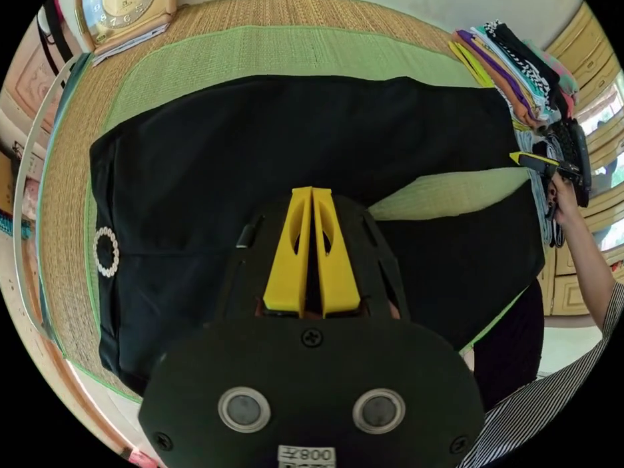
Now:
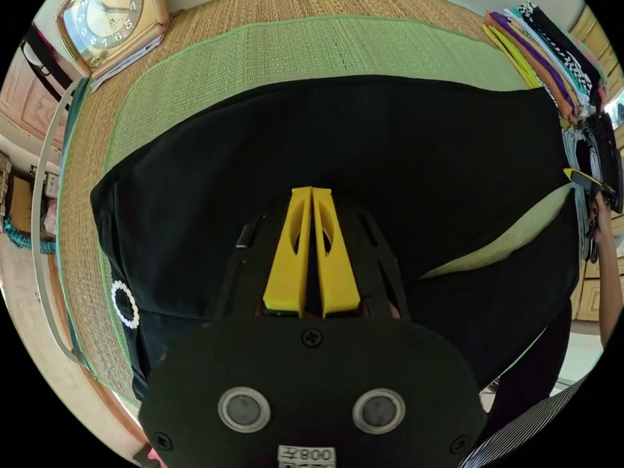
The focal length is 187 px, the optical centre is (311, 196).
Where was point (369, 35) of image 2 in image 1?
[341, 45]
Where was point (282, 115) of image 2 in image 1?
[267, 96]
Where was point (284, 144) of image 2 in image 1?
[266, 115]
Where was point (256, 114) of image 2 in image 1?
[247, 93]
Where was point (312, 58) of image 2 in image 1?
[293, 58]
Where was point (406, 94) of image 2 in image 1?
[363, 90]
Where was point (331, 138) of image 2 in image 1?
[302, 114]
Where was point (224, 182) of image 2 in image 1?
[218, 138]
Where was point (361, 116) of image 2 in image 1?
[326, 102]
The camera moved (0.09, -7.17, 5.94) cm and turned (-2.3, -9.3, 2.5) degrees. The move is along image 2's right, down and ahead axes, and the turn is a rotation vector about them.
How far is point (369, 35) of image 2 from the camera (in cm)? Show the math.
Same point in image 1: (341, 45)
Lens distortion: too large to triangulate
Estimated depth ≈ 25.7 cm
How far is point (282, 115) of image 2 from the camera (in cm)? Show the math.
Same point in image 1: (267, 96)
Lens distortion: too large to triangulate
Estimated depth ≈ 21.5 cm
